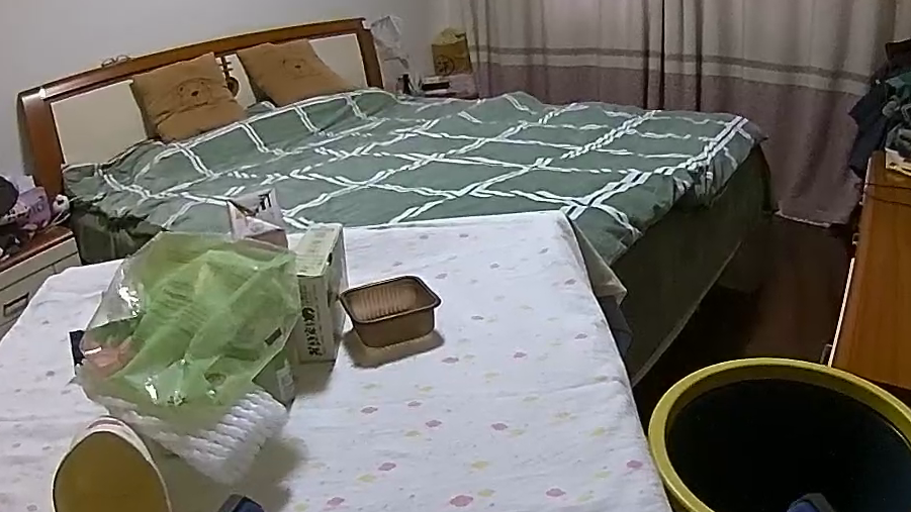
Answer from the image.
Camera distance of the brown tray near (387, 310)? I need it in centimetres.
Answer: 47.9 centimetres
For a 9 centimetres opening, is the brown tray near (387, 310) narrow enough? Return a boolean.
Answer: true
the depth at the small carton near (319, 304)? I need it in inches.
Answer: 17.3 inches
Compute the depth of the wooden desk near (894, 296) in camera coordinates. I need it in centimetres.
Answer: 90.6 centimetres
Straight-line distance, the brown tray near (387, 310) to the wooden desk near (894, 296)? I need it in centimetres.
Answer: 84.2 centimetres
